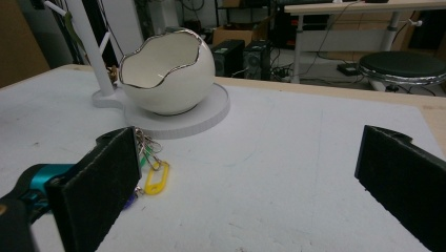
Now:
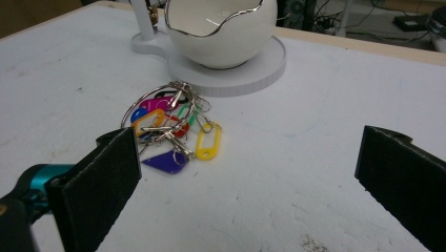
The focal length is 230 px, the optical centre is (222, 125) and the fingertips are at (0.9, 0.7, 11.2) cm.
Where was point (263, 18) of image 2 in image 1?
[202, 70]
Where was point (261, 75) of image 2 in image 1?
[206, 117]
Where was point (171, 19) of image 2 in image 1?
[125, 76]
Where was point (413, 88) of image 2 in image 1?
[332, 117]
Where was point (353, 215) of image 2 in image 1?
[282, 225]
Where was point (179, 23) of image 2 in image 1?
[133, 79]
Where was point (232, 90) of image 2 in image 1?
[181, 132]
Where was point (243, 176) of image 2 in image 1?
[187, 205]
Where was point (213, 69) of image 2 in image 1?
[164, 116]
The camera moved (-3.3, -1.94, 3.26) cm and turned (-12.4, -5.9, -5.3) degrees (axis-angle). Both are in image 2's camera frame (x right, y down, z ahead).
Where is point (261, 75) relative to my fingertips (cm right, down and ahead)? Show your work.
Same point in image 1: (206, 117)
Lens distortion: small
Without the rotation = (206, 117) rotated by (12.4, 5.9, 5.3) degrees = (233, 66)
Disparity in x = 233 - 261 = -28 px
Pixels from centre = 233 - 222 = 11 px
Depth = (focal length * move right - pixels from centre * move ahead) / disparity = (230 * (-3.3) - 11 * 3.26) / (-28) = (-759 - 35.86) / (-28) = -794.86 / (-28) = 28.4 cm
Right of the camera = (x - centre x) * depth / focal length = (261 - 222) * 28.4 / 230 = 4.8 cm
Down from the camera = (y - centre y) * depth / focal length = (75 - 125) * 28.4 / 230 = -6.2 cm
From the fingertips = (right, down, depth) - fingertips = (4.8, -6.2, 28.4) - (0.9, 0.7, 11.2) = (3.9, -6.9, 17.2) cm
Between the fingers? no
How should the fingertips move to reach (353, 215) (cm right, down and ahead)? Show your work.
Same point in image 1: (282, 225)
Lens distortion: small
Without the rotation = (282, 225) rotated by (12.4, 5.9, 5.3) degrees = (296, 178)
Disparity in x = 296 - 353 = -57 px
Pixels from centre = 296 - 222 = 74 px
Depth = (focal length * move right - pixels from centre * move ahead) / disparity = (230 * (-3.3) - 74 * 3.26) / (-57) = (-759 - 241.24) / (-57) = -1000.24 / (-57) = 17.5 cm
Right of the camera: about 10.1 cm
Down from the camera: about 7.0 cm
From the fingertips = (right, down, depth) - fingertips = (10.1, 7.0, 17.5) - (0.9, 0.7, 11.2) = (9.2, 6.3, 6.3) cm
Between the fingers? no
